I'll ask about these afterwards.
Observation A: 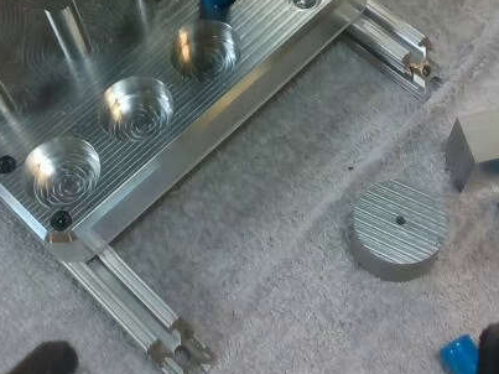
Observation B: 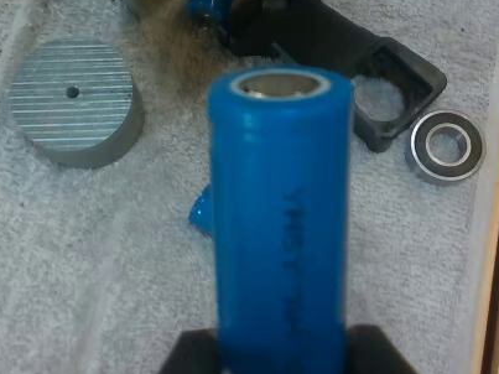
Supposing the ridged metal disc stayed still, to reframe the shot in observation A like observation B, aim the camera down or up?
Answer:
Down.
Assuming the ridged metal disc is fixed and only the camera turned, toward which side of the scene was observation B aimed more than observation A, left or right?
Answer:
Right.
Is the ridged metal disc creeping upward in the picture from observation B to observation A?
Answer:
No.
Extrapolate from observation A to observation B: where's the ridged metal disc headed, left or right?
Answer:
Left.
